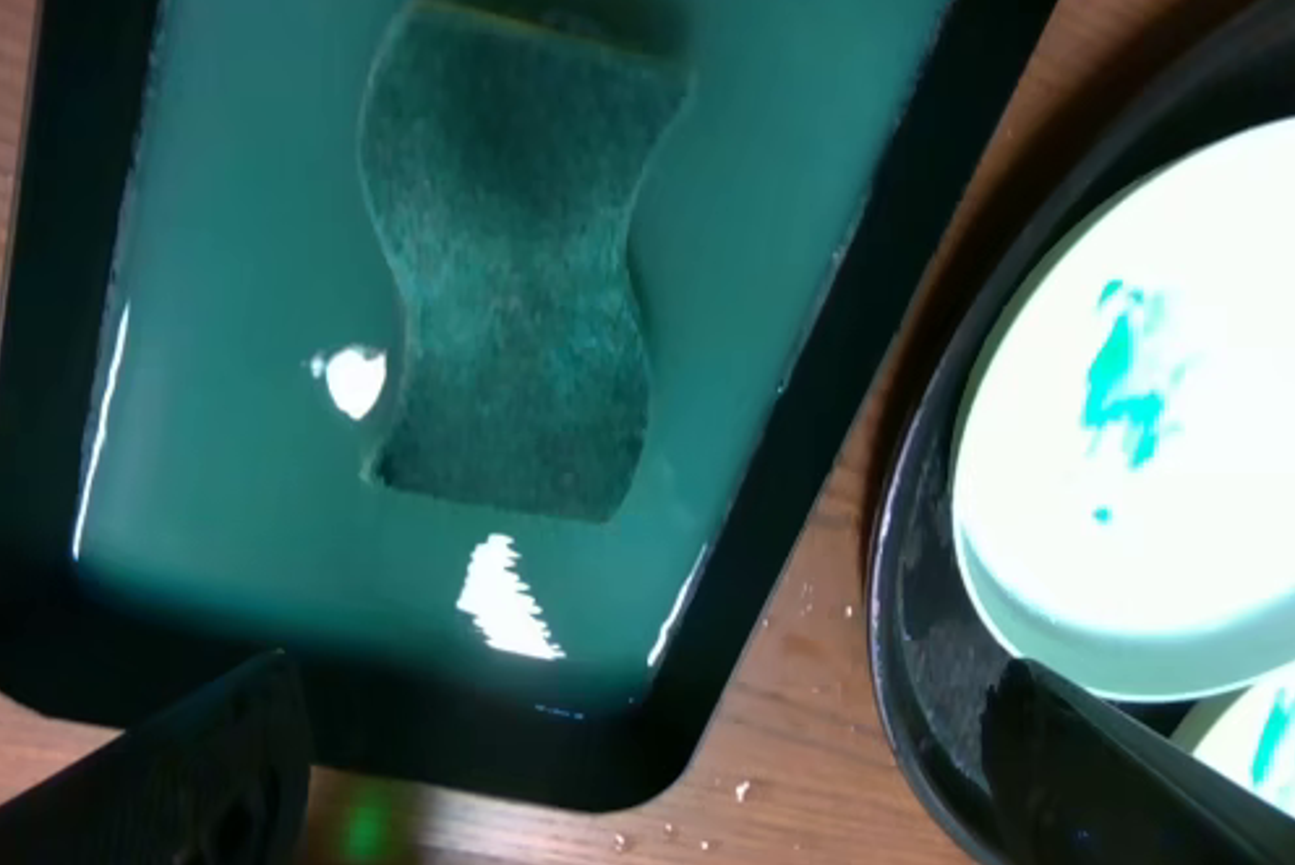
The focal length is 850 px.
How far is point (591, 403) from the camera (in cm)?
21.9
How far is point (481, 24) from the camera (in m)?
0.184
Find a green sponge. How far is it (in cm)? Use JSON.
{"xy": [518, 113], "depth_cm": 19.1}
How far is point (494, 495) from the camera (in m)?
0.224
